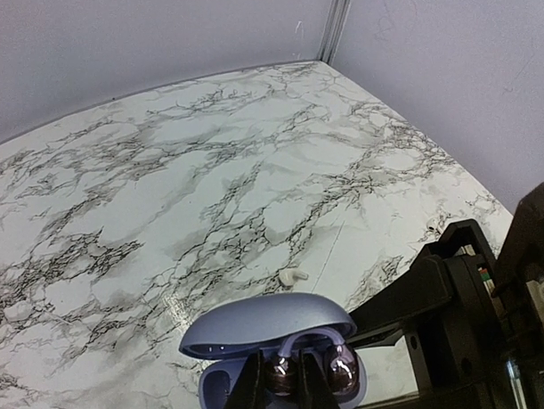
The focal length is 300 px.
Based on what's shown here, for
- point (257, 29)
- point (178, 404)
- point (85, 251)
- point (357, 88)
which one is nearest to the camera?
point (178, 404)

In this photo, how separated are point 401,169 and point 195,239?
0.341 meters

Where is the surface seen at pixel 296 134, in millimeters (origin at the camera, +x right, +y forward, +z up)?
(40, 472, 111)

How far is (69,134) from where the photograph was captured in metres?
0.405

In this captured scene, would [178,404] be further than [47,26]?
No

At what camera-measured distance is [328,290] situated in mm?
305

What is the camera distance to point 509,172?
46.1 cm

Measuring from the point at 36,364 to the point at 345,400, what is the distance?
0.949 ft

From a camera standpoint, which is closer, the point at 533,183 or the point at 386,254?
the point at 386,254

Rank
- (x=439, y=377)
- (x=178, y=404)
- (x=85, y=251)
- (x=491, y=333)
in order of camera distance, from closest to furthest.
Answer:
(x=491, y=333) → (x=439, y=377) → (x=178, y=404) → (x=85, y=251)

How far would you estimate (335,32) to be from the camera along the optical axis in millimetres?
690

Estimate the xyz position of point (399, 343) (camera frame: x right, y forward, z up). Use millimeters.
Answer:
(133, 272, -145)

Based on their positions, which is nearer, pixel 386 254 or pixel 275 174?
pixel 386 254

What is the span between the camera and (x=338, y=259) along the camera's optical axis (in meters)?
0.332

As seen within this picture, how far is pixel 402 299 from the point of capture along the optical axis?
0.102 m

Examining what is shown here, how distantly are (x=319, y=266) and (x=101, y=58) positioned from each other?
50.1cm

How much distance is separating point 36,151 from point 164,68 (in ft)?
0.956

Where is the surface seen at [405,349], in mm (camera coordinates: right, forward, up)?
(139, 268, -152)

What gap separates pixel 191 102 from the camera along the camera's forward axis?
49.6cm

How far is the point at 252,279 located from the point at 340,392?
222 millimetres

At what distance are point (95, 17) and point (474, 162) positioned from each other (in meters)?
0.766

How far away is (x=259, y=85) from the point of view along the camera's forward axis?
0.565 meters

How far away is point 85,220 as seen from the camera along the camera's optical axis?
0.313 meters
